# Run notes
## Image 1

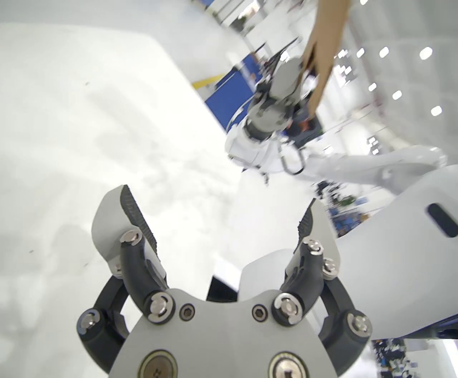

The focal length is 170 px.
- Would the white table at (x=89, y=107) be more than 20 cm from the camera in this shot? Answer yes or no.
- yes
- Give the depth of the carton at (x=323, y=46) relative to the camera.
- roughly 14.9 cm
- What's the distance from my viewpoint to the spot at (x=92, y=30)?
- roughly 37.0 cm
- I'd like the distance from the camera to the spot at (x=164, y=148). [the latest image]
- roughly 41.9 cm
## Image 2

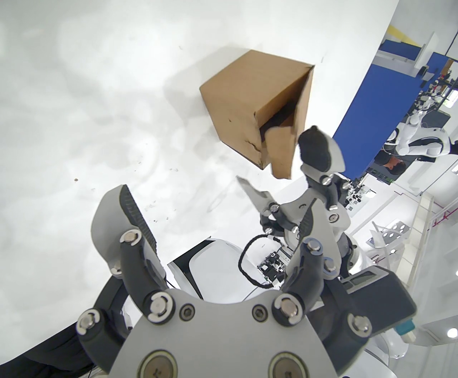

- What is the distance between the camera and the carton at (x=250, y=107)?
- roughly 14.3 cm
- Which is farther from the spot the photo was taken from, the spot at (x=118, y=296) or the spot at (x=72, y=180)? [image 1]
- the spot at (x=72, y=180)
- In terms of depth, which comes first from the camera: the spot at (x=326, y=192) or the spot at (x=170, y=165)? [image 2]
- the spot at (x=326, y=192)
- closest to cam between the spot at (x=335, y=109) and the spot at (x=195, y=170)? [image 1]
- the spot at (x=195, y=170)
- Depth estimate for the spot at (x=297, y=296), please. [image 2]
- roughly 6.3 cm
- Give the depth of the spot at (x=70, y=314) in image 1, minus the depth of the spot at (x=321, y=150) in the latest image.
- 3.0 cm
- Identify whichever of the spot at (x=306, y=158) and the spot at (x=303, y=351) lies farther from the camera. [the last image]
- the spot at (x=306, y=158)
